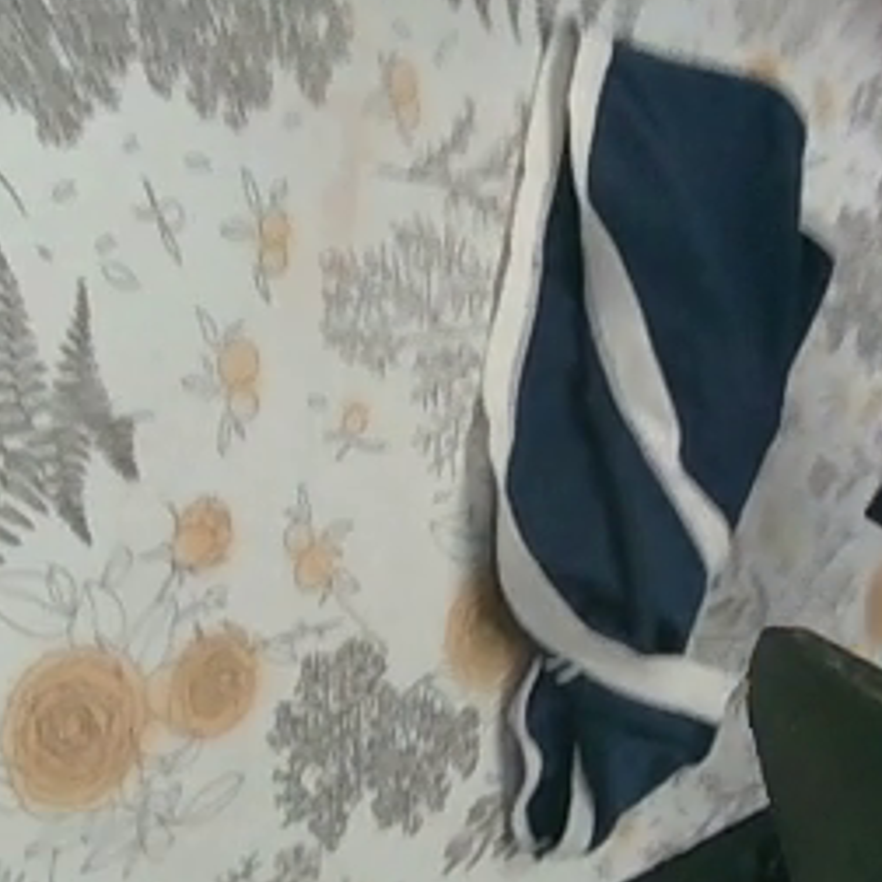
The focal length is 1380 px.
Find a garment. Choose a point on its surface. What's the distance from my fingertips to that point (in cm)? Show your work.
Where the fingertips would meet: pixel (348, 655), depth ≈ 14.9 cm
Garment: pixel (663, 274), depth ≈ 43.4 cm
Forward = object depth - fingertip depth = 43.4 - 14.9 = 28.5 cm
Right of the fingertips ≈ 9.7 cm
Down from the fingertips ≈ -8.6 cm
Straight-line distance = √(forward² + right² + down²) = √(28.5² + 9.7² + (-8.6)²) = 31.3 cm
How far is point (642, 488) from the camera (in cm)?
42.6
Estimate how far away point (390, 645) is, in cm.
39.6
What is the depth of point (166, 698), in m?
0.34
